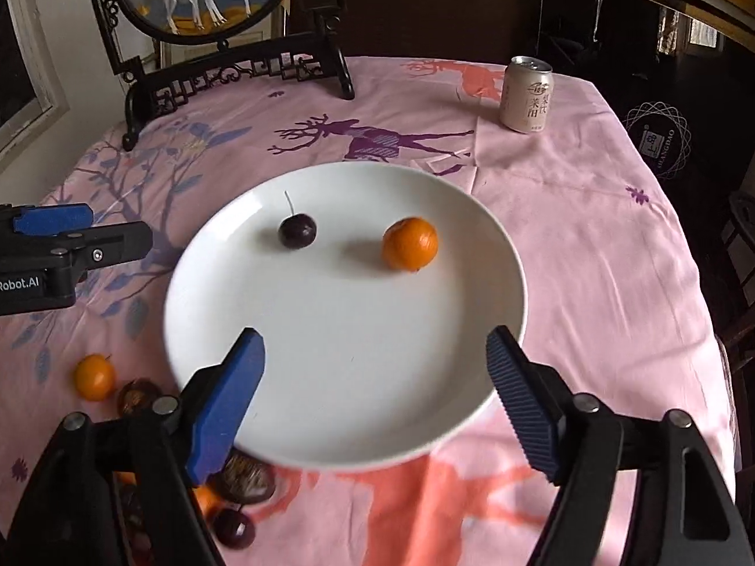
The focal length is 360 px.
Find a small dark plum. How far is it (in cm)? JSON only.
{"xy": [297, 230], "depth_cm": 27.7}
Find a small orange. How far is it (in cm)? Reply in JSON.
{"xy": [410, 244], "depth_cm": 24.5}
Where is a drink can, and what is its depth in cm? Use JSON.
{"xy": [529, 78], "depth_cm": 36.4}
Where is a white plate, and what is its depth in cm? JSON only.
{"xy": [374, 372], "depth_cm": 21.6}
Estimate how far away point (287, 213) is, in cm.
30.9
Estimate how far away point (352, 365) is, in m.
0.22
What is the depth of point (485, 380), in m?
0.18
